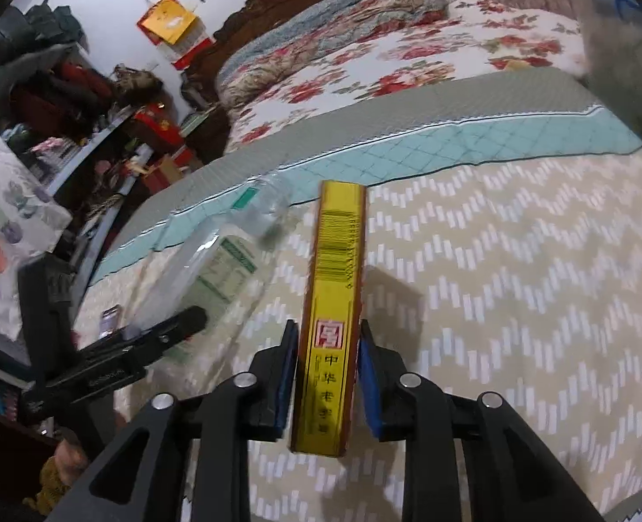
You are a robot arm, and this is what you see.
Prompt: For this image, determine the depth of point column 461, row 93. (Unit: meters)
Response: 0.284 m.

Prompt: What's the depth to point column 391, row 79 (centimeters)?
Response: 55.2 cm.

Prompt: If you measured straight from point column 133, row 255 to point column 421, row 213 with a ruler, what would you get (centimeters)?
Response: 50.0 cm.

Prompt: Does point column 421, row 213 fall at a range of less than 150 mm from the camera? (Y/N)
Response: N.

